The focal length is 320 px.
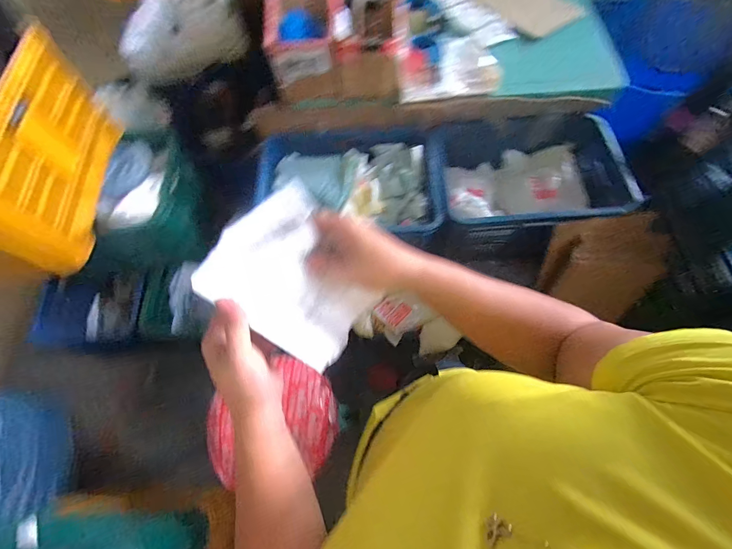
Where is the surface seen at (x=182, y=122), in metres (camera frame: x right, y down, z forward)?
(-0.896, -0.743, 1.589)

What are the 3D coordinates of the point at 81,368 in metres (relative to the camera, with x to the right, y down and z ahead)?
(-1.144, 0.380, 1.309)

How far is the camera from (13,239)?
685 millimetres

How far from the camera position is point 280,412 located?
303 mm

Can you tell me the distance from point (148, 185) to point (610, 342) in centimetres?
113.4

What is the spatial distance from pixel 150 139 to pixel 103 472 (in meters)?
1.204

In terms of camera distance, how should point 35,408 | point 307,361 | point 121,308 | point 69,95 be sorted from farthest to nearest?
point 121,308 → point 35,408 → point 69,95 → point 307,361

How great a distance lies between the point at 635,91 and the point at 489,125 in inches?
16.63

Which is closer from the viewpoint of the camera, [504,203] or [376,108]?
[376,108]

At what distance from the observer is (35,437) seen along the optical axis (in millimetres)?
994

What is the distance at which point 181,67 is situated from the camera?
170.5 centimetres

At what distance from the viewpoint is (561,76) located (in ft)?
3.668

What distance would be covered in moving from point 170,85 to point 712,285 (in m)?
2.076

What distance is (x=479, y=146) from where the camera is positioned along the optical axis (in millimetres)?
1110

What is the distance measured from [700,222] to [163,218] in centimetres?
138.4

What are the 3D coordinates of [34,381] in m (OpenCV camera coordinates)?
(-1.111, 0.360, 1.090)

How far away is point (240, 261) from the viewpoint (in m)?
0.309

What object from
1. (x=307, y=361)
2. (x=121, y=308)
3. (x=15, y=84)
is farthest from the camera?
(x=121, y=308)

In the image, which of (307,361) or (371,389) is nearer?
(307,361)

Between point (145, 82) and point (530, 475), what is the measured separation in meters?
2.106

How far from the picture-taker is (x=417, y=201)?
968mm

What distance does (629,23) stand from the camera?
1.042m
